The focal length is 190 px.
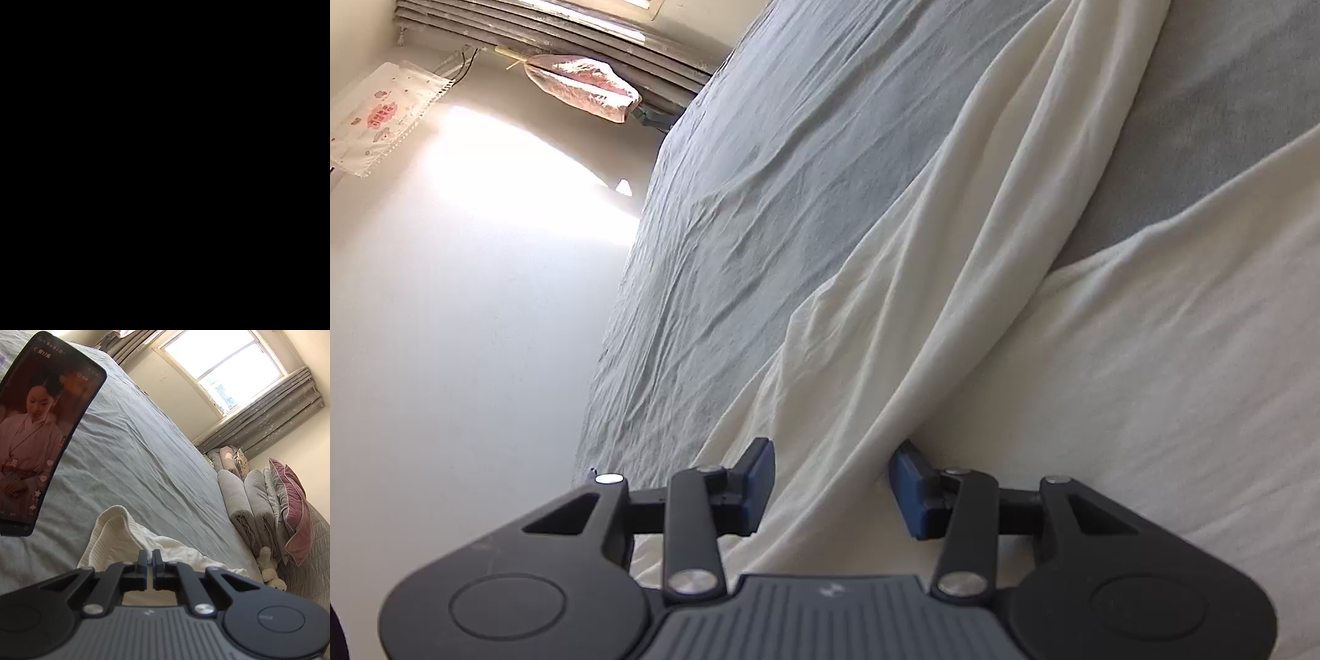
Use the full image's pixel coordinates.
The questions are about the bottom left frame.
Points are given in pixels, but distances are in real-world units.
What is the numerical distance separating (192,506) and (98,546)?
1.428 feet

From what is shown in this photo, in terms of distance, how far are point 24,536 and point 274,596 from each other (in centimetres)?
18.9

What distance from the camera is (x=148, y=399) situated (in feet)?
4.395

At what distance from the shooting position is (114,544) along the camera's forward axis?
21.8 cm

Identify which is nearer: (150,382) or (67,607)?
(67,607)

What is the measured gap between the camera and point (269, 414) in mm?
2192

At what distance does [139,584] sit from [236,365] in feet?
9.579

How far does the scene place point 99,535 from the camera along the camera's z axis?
0.218m

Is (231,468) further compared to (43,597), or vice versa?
(231,468)

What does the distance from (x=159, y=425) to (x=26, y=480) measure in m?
0.946

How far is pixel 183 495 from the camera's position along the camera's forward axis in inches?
23.09

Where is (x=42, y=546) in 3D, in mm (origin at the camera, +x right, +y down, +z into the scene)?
(-122, 50, 157)

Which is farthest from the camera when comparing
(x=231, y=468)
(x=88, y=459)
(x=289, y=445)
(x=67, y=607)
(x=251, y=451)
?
(x=251, y=451)

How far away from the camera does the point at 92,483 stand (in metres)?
0.283

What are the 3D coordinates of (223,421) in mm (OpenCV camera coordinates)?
(771, -954, 2270)

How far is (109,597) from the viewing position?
6.2 cm

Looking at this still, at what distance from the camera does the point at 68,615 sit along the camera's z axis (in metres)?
0.048
